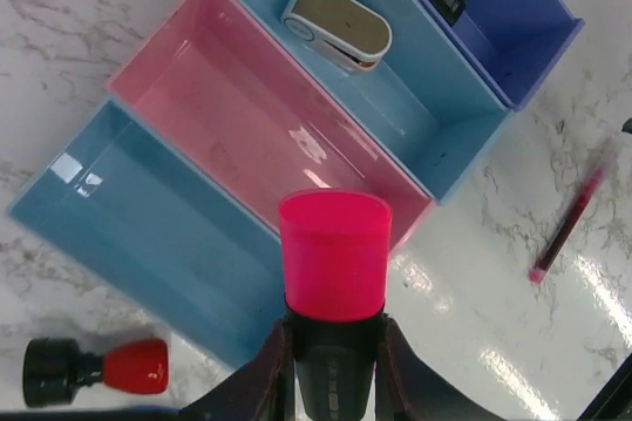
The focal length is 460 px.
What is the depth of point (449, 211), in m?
0.360
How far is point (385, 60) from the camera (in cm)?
32.0
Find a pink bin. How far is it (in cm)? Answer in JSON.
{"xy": [211, 83], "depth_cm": 28.7}
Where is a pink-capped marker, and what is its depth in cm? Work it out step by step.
Pixel: (537, 274)
Edges: (532, 282), (616, 145)
Size in pixels = √((616 − 532)² + (282 − 145)²) = 161 px
True size ≈ 14.4 cm
Distance = focal length × true size ÷ size in pixels = 460 × 14.4 ÷ 161 = 41.1 cm
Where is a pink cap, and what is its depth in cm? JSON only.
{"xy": [333, 230], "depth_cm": 10.6}
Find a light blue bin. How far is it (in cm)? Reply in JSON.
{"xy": [425, 103], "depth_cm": 33.2}
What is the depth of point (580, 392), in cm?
43.9
